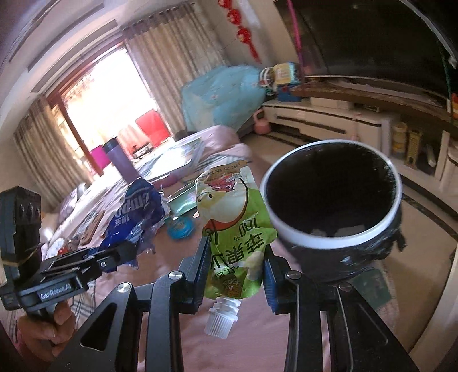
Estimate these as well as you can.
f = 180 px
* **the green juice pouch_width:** 4.5 cm
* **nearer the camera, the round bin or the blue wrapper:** the blue wrapper
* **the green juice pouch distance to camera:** 10.6 cm
